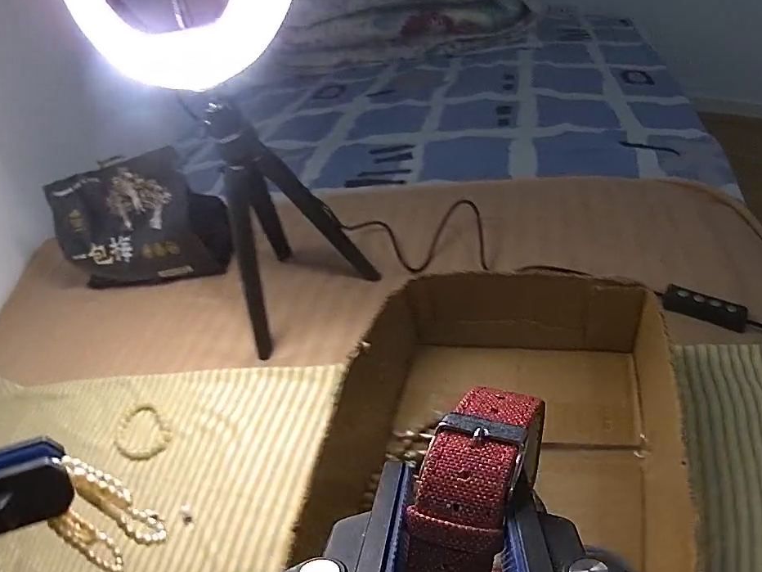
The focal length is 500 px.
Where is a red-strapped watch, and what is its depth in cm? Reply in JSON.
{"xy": [484, 450], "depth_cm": 10.3}
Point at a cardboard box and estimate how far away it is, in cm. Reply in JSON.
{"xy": [584, 346], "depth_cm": 32.9}
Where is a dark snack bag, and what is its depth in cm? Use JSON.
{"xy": [129, 221], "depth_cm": 43.8}
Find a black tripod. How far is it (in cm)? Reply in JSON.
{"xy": [252, 165], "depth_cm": 33.2}
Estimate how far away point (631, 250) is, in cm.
40.9
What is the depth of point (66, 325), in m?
0.466
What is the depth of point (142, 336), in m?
0.427
